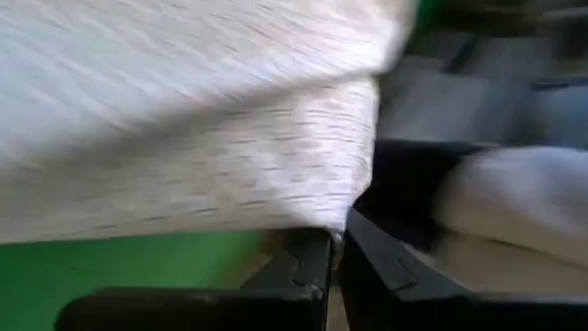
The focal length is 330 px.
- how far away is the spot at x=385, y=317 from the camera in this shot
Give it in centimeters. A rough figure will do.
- Roughly 6 cm.
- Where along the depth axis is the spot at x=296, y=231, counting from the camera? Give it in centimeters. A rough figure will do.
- The spot at x=296, y=231 sits about 8 cm away.
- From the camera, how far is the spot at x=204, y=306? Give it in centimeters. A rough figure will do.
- It's 4 cm away.
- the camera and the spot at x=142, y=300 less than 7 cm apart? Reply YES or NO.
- YES
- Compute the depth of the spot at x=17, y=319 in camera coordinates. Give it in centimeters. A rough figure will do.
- Depth: 10 cm.
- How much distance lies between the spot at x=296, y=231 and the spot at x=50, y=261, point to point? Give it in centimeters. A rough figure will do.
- About 8 cm apart.
